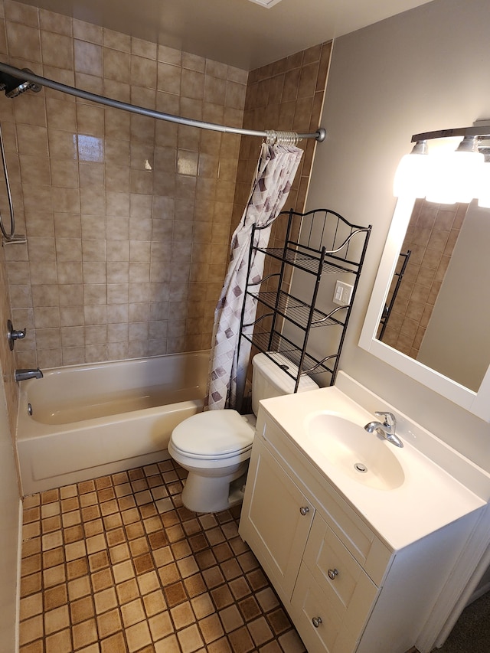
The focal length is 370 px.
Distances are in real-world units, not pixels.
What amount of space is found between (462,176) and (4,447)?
185 centimetres

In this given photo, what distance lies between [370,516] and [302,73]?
1.95m

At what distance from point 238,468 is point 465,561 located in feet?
3.22

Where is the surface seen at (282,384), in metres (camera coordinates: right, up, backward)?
(0.18, -0.28, -1.76)

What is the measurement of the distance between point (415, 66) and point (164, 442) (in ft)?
7.01

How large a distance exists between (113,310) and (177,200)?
851 mm

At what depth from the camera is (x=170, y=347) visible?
9.23ft

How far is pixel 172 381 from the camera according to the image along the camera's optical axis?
2848 millimetres

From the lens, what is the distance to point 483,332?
3.86 feet

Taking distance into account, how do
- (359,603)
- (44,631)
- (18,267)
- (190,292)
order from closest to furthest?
(359,603)
(44,631)
(18,267)
(190,292)

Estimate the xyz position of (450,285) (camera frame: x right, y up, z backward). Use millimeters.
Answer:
(706, 142, -1261)

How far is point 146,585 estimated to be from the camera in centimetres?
159

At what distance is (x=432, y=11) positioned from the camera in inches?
48.6

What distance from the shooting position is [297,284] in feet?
6.41

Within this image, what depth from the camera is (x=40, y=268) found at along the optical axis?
7.18 feet

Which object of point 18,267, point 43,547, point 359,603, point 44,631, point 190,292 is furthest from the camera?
point 190,292

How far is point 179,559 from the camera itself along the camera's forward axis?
1.71 metres

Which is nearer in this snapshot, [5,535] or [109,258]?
[5,535]

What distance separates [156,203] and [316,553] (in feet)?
6.83

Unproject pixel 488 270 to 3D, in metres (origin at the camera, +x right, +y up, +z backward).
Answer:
(0.77, 0.18, -1.16)

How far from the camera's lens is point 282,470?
1445mm

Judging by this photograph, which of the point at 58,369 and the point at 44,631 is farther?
the point at 58,369

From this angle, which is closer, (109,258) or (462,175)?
(462,175)
